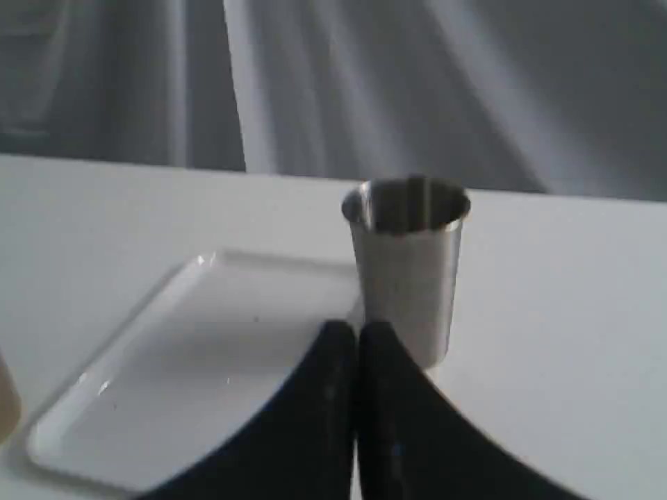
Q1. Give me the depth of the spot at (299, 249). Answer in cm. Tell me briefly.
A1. Looking through the camera, the spot at (299, 249) is about 61.9 centimeters away.

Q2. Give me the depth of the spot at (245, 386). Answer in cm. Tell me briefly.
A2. Looking through the camera, the spot at (245, 386) is about 45.6 centimeters away.

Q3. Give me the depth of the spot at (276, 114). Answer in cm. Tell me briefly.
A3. Looking through the camera, the spot at (276, 114) is about 97.3 centimeters away.

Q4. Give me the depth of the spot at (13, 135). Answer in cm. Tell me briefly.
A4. Looking through the camera, the spot at (13, 135) is about 117.8 centimeters away.

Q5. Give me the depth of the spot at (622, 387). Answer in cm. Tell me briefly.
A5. Looking through the camera, the spot at (622, 387) is about 43.9 centimeters away.

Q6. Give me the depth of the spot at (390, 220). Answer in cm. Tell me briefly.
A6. Looking through the camera, the spot at (390, 220) is about 47.0 centimeters away.

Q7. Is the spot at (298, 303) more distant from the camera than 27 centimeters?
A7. Yes

